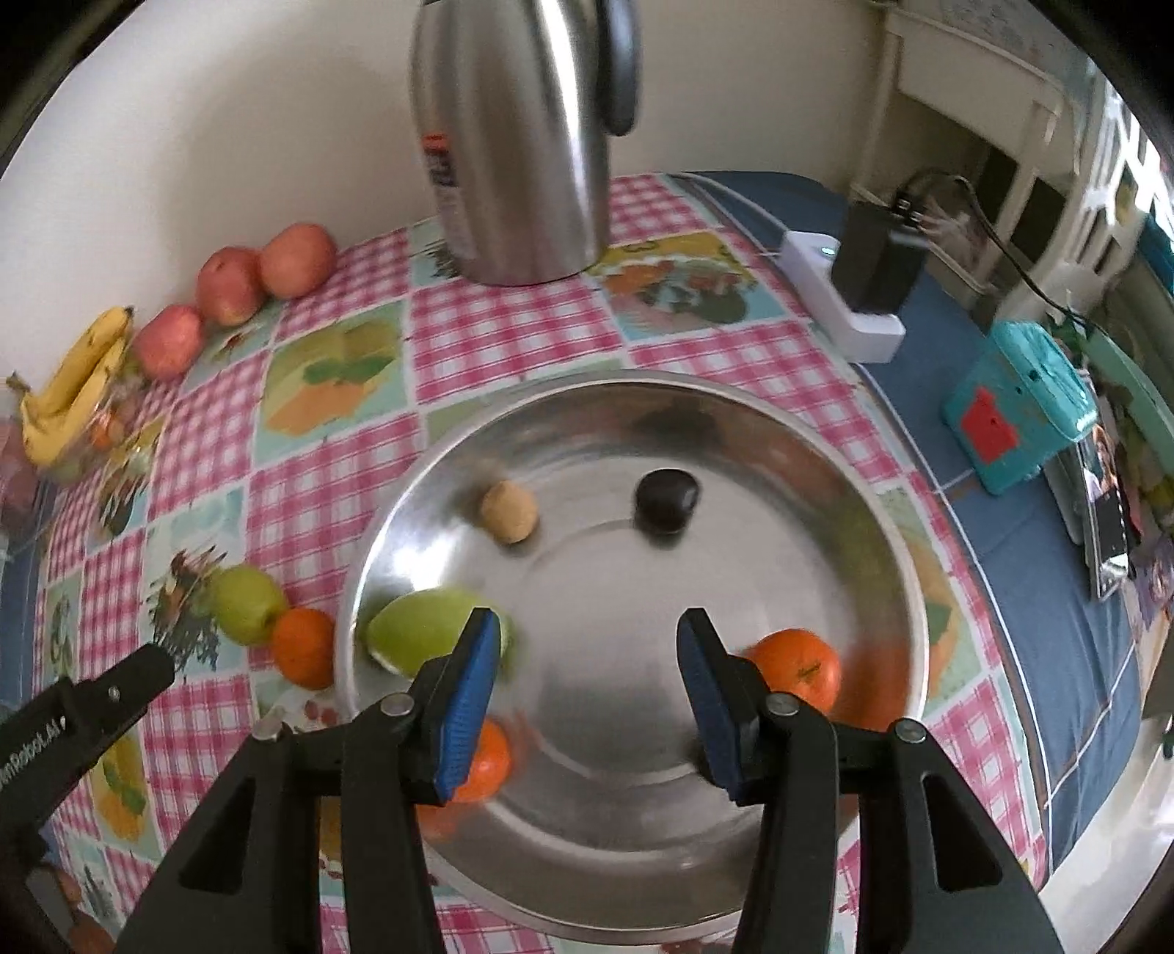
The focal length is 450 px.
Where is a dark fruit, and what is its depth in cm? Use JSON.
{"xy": [666, 499], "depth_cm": 18.7}
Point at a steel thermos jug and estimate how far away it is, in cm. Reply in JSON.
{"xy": [513, 140], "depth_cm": 19.4}
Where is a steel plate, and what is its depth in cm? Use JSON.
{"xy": [735, 440], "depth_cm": 20.0}
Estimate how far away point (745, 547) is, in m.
0.195
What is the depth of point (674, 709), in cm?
16.7
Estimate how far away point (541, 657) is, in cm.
18.0
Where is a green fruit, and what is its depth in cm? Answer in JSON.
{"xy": [422, 635], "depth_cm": 14.9}
